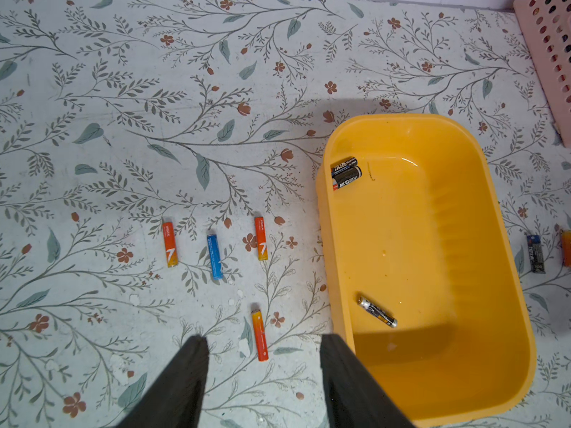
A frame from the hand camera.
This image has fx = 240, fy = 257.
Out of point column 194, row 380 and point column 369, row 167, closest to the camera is point column 194, row 380.
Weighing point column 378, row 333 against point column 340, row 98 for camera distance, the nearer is point column 378, row 333.
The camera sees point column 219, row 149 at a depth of 26.9 centimeters.
